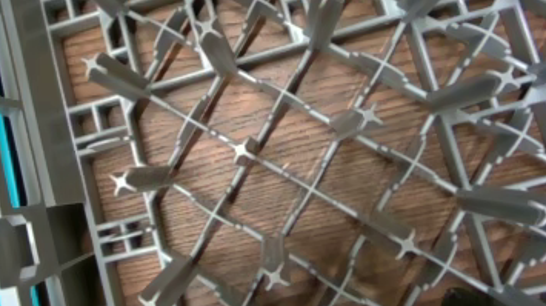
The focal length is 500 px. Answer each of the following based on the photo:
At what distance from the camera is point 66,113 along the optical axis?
280mm

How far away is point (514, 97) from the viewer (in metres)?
0.285

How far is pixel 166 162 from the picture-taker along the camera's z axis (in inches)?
11.64

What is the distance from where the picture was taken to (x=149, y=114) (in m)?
0.295

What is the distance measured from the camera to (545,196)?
28.1 centimetres

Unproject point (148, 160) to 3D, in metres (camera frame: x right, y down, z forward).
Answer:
(-0.076, 0.005, 0.296)

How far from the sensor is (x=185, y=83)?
289 mm

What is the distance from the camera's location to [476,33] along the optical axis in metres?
0.268

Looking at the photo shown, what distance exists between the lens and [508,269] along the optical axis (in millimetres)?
283

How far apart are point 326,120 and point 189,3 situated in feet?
0.338

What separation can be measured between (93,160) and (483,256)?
0.223 m

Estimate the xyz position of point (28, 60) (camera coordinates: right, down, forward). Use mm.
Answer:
(-130, -49, 247)

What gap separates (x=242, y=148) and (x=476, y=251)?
0.135 meters

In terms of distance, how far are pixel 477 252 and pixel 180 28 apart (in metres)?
0.204

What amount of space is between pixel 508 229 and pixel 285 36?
0.158 meters

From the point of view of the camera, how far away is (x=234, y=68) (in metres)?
0.272

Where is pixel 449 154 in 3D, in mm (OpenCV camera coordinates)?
(92, 0, 283)

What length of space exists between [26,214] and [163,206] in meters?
0.091
